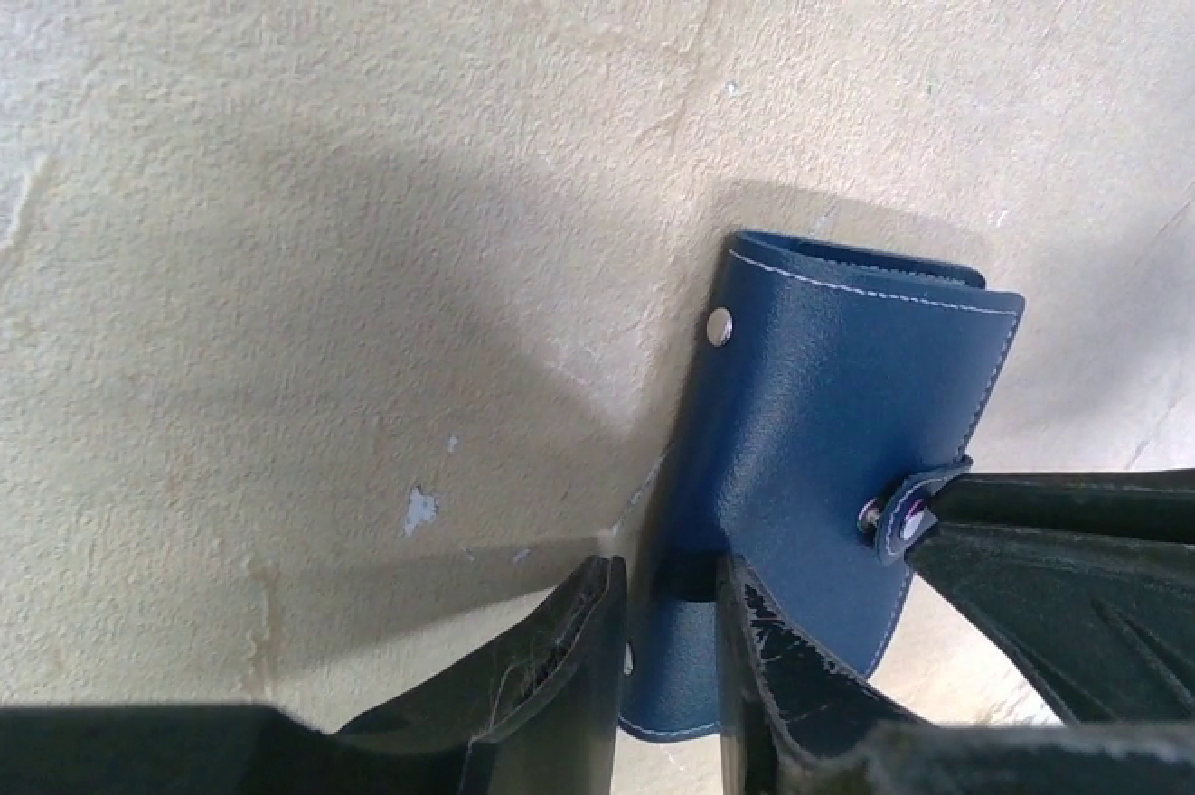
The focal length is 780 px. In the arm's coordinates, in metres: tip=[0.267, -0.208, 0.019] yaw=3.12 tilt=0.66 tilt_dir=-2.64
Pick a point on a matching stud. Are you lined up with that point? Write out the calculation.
Matching stud: pixel (718, 326)
Going straight down, the gripper lands at: (664, 567)
Error right in the picture ≈ 0.014 m
Error up in the picture ≈ 0.045 m
Picture right, in the arm's axes = (cos(yaw), sin(yaw)) = (cos(3.12), sin(3.12)) = (-1.000, 0.022)
Picture up, in the arm's axes = (-sin(yaw), cos(yaw)) = (-0.022, -1.000)
Move = error right · picture right + error up · picture up = 0.014 · (-1.000, 0.022) + 0.045 · (-0.022, -1.000) = (-0.015, -0.045) m
Goal = tip + move = (0.267, -0.208) + (-0.015, -0.045) = (0.252, -0.253) m
Length of the move = √((-0.015)² + (-0.045)²) = 0.047 m
Lined up (within 0.02 m)? 0.047 ≥ 0.02, so no
